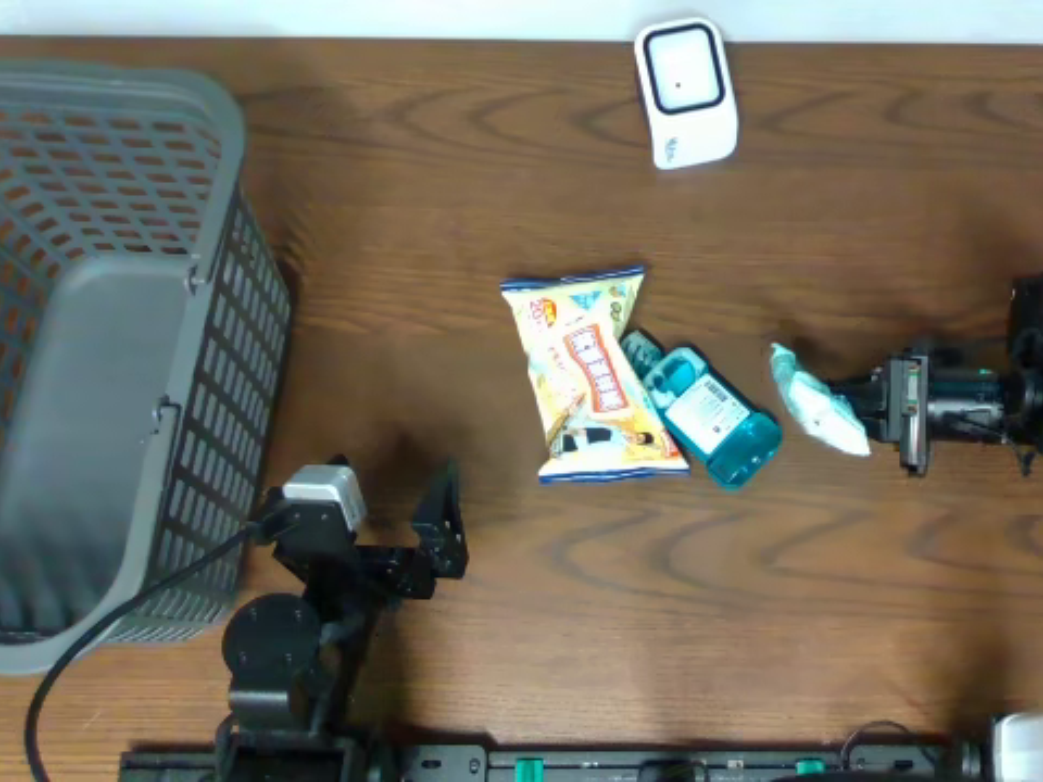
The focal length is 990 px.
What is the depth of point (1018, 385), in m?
0.670
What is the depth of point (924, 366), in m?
0.739
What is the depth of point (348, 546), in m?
0.696
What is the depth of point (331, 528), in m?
0.699
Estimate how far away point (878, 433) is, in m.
0.766
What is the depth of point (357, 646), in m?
0.673
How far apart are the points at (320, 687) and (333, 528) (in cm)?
12.1
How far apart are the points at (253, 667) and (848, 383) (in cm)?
49.1
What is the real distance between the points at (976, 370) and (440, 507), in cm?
41.4
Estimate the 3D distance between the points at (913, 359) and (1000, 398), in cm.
6.9
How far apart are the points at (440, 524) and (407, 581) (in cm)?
5.2
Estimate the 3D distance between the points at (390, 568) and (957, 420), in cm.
42.8
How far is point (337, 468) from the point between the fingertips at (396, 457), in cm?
4.9
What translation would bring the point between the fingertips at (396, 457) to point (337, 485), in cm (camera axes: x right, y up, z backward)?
-4.8, -2.3, -0.9
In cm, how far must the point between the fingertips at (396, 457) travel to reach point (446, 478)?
6.0
